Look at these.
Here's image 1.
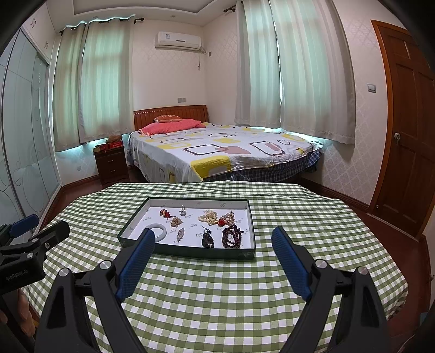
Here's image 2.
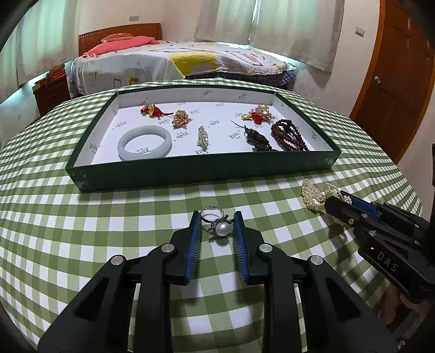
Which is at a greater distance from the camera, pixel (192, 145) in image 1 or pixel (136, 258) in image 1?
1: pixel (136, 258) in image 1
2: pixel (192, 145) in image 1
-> 2
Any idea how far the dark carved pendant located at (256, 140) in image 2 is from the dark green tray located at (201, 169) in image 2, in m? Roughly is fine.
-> 0.1 m
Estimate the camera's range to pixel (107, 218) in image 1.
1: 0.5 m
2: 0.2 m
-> 1
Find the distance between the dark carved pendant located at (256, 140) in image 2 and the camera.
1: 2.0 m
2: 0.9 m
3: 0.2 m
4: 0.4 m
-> 3
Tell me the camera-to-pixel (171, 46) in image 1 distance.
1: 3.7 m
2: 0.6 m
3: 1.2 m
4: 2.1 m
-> 4
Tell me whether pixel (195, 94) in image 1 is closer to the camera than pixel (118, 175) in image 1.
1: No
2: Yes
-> 1
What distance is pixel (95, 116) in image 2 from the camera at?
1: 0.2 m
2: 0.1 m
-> 1
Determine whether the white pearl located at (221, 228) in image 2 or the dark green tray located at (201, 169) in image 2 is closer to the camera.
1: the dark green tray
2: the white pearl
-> 2
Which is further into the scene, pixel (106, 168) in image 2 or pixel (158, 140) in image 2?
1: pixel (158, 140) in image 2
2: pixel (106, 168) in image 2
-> 1
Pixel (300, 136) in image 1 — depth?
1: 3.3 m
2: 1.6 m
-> 2
